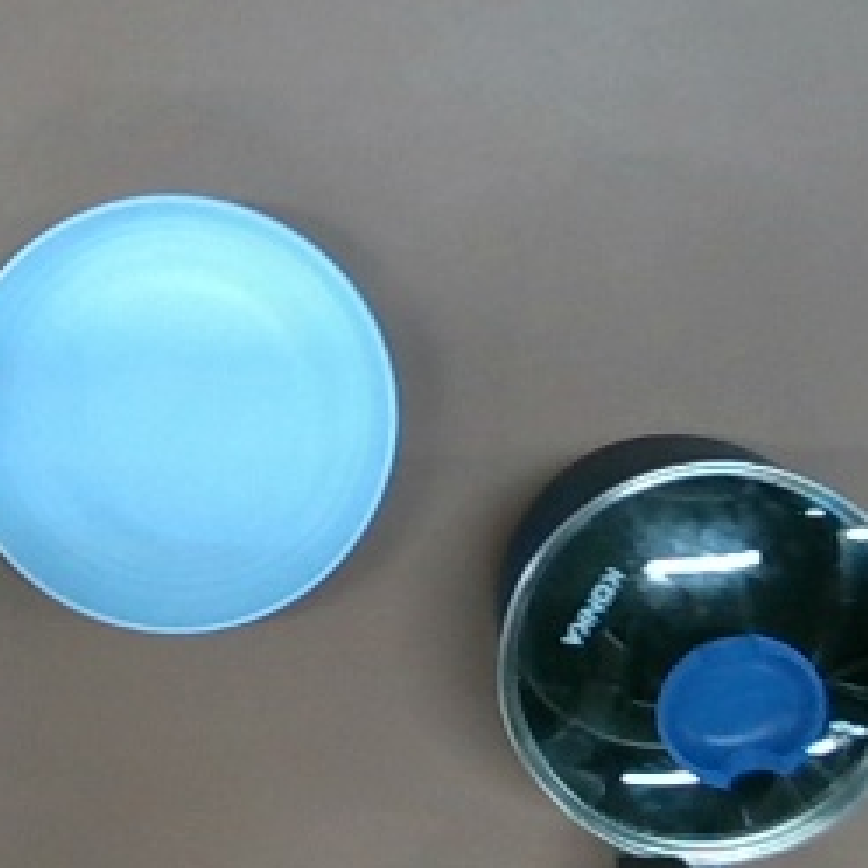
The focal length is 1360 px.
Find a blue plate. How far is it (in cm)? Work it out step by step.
Position in the image: (169, 393)
Opposite edges: (173, 197), (173, 631)
Size in pixels = 631 − 197 = 434 px
Actual size ≈ 19.9 cm
Depth = focal length × actual size / size in pixels = 1360 × 19.9 / 434 = 62.4 cm
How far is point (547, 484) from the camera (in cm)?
62.4
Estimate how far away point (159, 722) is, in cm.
65.2
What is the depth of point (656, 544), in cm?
54.7
